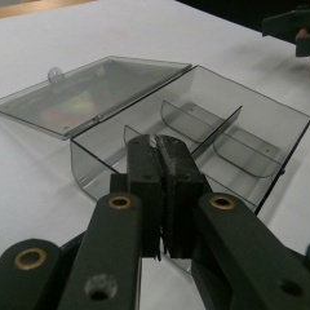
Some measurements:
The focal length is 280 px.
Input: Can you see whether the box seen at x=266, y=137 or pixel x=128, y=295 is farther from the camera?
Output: box seen at x=266, y=137
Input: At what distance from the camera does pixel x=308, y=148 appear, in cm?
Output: 31.4
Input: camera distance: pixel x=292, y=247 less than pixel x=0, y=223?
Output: no
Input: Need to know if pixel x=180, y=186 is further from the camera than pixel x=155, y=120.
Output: no
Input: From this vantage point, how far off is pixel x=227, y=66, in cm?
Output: 43.0
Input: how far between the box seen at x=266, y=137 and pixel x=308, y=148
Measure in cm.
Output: 4.9
